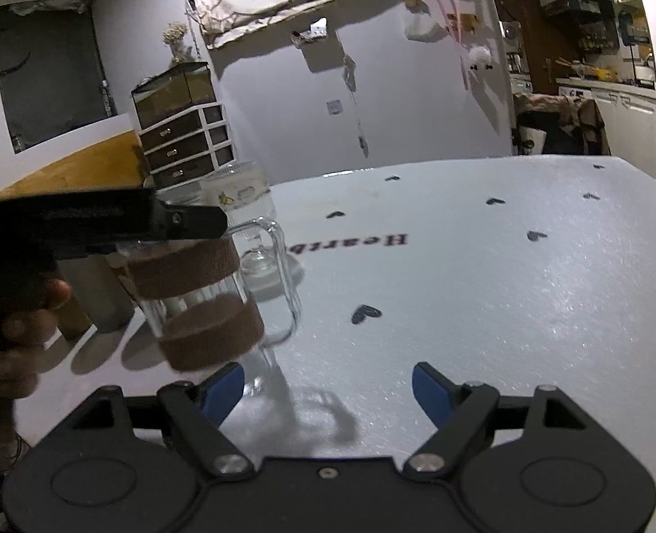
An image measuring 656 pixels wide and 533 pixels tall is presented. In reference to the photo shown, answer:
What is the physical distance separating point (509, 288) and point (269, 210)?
266 millimetres

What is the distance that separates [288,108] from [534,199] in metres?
1.109

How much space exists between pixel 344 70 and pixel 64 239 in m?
1.273

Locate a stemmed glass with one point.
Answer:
(240, 197)

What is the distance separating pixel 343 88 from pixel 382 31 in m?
0.281

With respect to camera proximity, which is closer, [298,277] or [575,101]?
[298,277]

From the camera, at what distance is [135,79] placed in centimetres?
128.3

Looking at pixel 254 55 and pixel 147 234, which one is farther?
pixel 254 55

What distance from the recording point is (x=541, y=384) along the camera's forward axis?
169 mm

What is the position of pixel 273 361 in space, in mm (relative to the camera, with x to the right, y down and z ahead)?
(-43, 74, 253)

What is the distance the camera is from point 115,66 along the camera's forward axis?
1.257m

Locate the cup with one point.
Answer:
(198, 301)

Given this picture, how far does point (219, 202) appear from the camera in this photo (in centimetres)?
34.9

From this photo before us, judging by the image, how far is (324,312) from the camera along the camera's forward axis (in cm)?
29.5

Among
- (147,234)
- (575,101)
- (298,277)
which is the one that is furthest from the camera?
(575,101)

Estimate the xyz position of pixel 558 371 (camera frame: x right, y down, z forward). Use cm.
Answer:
(14.9, 6.6, 17.2)

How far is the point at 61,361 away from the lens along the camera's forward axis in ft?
1.056

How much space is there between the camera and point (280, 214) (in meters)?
0.574

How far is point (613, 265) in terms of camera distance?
238 millimetres
